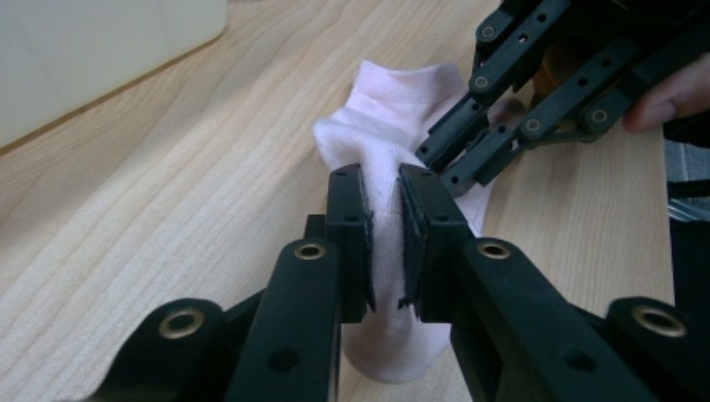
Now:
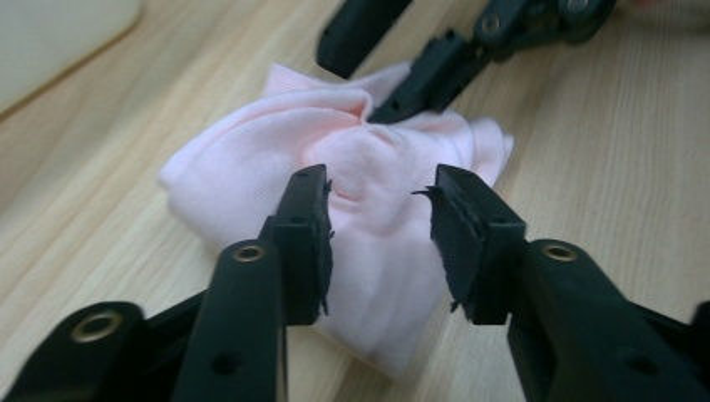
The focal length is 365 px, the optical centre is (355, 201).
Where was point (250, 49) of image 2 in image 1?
[312, 65]
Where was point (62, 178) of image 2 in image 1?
[170, 140]
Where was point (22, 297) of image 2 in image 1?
[146, 221]
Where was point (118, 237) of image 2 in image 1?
[217, 186]
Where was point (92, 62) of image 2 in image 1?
[187, 59]
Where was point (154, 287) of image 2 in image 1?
[249, 224]
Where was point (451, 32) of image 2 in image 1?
moved
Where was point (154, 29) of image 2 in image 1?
[235, 40]
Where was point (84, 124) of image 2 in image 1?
[184, 103]
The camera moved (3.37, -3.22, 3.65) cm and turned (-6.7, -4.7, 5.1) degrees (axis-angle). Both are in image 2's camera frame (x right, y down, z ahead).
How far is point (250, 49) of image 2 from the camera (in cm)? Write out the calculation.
Match in image 1: (312, 65)
Lens distortion: small
Corrected for the turn = (312, 65) rotated by (6.7, 4.7, -5.1) degrees = (326, 19)
Disparity in x = 326 - 250 = 76 px
Pixels from centre = 326 - 355 = -29 px
Depth = (focal length × move right - pixels from centre × move ahead) / disparity = (365 × 3.37 - (-29) × 3.65) / 76 = (1230.05 - (-105.85)) / 76 = 1335.9 / 76 = 17.6 cm
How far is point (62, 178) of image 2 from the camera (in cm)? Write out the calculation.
Match in image 1: (170, 140)
Lens distortion: small
Corrected for the turn = (170, 140) rotated by (6.7, 4.7, -5.1) degrees = (196, 114)
Disparity in x = 196 - 62 = 134 px
Pixels from centre = 196 - 355 = -159 px
Depth = (focal length × move right - pixels from centre × move ahead) / disparity = (365 × 3.37 - (-159) × 3.65) / 134 = (1230.05 - (-580.35)) / 134 = 1810.4 / 134 = 13.5 cm
